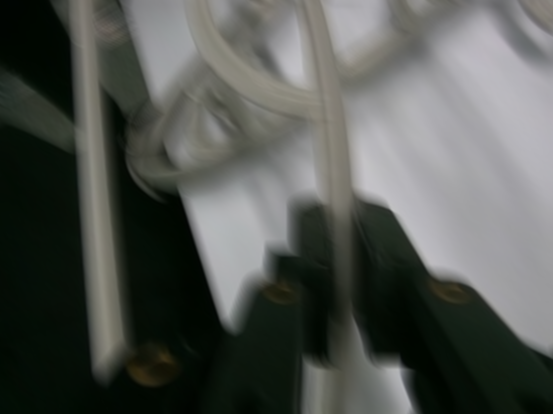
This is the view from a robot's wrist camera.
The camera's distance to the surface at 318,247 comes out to 8.1 centimetres.
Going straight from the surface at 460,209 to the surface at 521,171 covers 3.5 centimetres.
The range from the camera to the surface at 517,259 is 16.6 centimetres.
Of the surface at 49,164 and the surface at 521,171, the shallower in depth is the surface at 521,171.
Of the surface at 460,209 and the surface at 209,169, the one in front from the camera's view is the surface at 460,209.
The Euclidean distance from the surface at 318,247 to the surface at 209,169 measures 14.4 centimetres.
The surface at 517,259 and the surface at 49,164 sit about 33.9 centimetres from each other.
